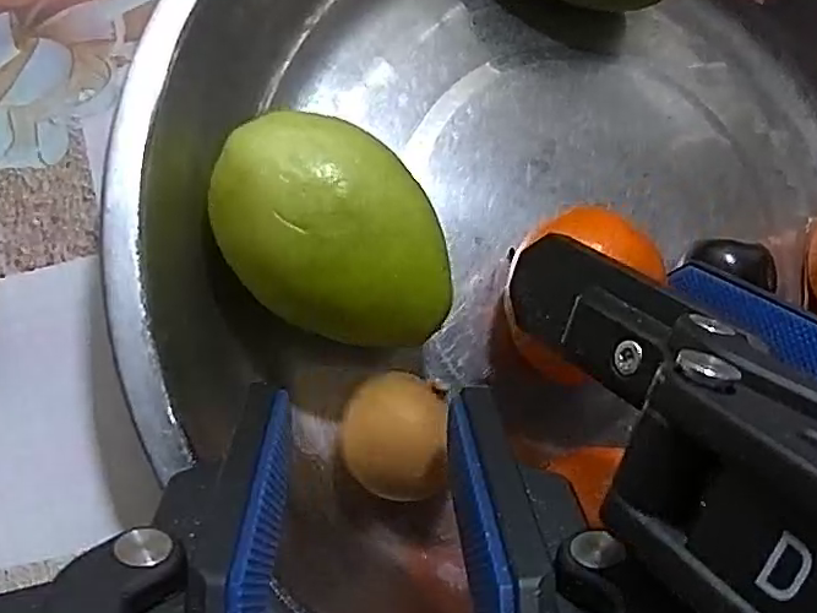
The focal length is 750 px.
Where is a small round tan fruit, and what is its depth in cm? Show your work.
Location: (395, 437)
Endpoints: (390, 370), (390, 503)
Size in pixels = 503 - 370 = 133 px
True size ≈ 2.3 cm
Distance = focal length · true size / size in pixels = 750 · 2.3 / 133 = 13.0 cm
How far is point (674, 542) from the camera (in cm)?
6.2
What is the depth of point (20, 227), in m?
0.155
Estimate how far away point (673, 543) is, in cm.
6.2
